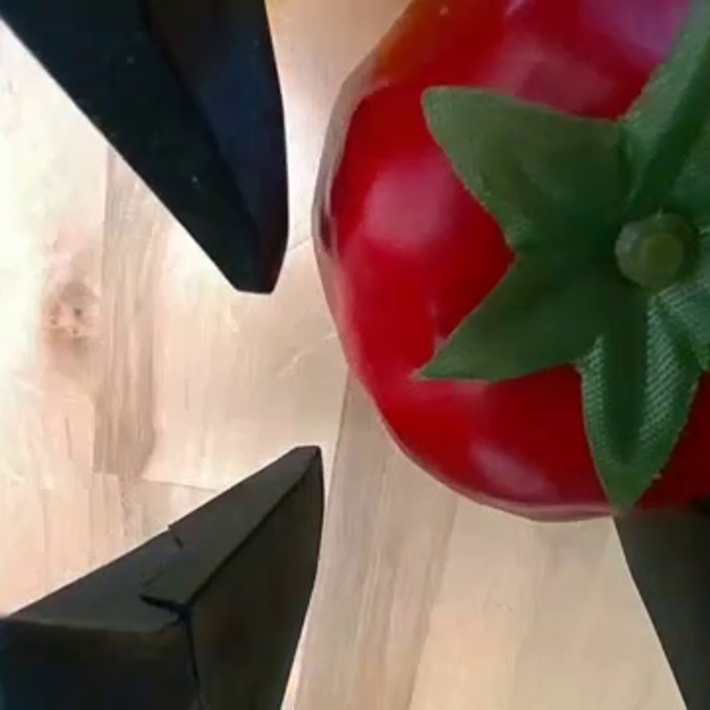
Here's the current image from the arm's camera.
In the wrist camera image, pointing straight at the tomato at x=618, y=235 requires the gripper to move up.
